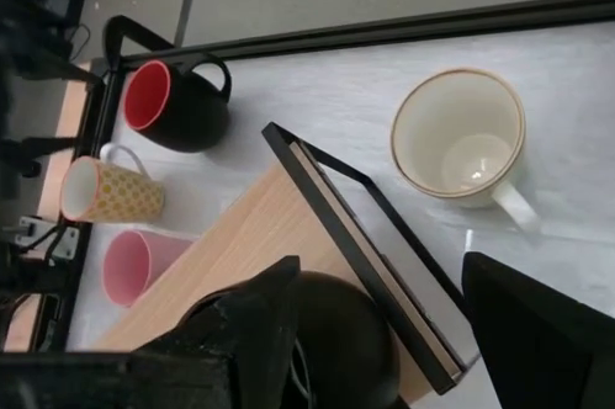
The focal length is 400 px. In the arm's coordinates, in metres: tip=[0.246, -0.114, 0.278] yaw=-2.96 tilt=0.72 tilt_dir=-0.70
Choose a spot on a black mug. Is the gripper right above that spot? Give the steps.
Black mug: pixel (338, 340)
Going straight down, the gripper lands at: (508, 272)
Error right in the image ~ -0.041 m
Error up in the image ~ -0.028 m
Image right, in the arm's axes = (cos(yaw), sin(yaw)) = (cos(-2.96), sin(-2.96)) = (-0.984, -0.181)
Image up, in the arm's axes = (-sin(yaw), cos(yaw)) = (0.181, -0.984)
Move = error right * image right + error up * image up = -0.041 * (-0.984, -0.181) + (-0.028) * (0.181, -0.984) = (0.035, 0.035) m
Goal = tip + move = (0.246, -0.114) + (0.035, 0.035) = (0.281, -0.079) m
Length of the move = sqrt(0.035**2 + 0.035**2) = 0.049 m
Lined up (within 0.02 m)? 0.049 >= 0.02, so no
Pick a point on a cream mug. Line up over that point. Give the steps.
Cream mug: pixel (461, 133)
Going straight down, the gripper lands at: (508, 272)
Error right in the image ~ -0.029 m
Error up in the image ~ 0.126 m
Image right, in the arm's axes = (cos(yaw), sin(yaw)) = (cos(-2.96), sin(-2.96)) = (-0.984, -0.181)
Image up, in the arm's axes = (-sin(yaw), cos(yaw)) = (0.181, -0.984)
Move = error right * image right + error up * image up = -0.029 * (-0.984, -0.181) + 0.126 * (0.181, -0.984) = (0.051, -0.119) m
Goal = tip + move = (0.246, -0.114) + (0.051, -0.119) = (0.297, -0.233) m
Length of the move = sqrt(0.051**2 + (-0.119)**2) = 0.129 m
Already lined up (within 0.02 m)? 0.129 >= 0.02, so no
